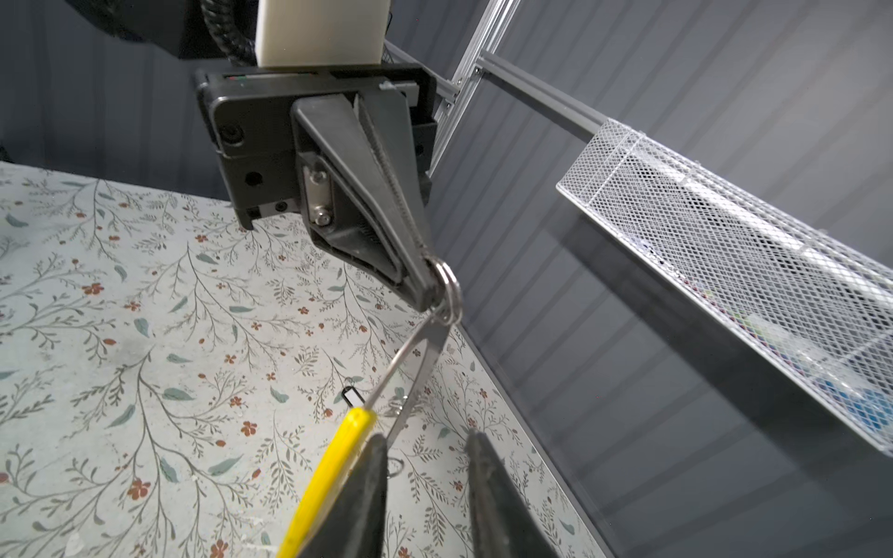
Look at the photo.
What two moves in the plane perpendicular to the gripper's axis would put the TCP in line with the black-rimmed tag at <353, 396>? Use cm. Left by 10.7 centimeters, then down by 26.7 centimeters
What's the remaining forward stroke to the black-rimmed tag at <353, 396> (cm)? About 26.8 centimeters
